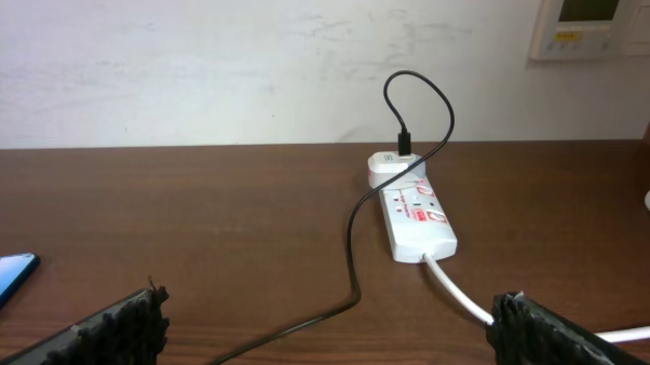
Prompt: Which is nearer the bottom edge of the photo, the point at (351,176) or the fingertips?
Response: the fingertips

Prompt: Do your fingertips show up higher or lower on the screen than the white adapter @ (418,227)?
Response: lower

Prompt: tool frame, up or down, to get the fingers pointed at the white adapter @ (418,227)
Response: down

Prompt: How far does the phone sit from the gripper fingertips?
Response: about 41.1cm

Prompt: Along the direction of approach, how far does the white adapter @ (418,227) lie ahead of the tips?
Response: about 24.5cm

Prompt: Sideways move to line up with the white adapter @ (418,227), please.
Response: right by 9.1cm

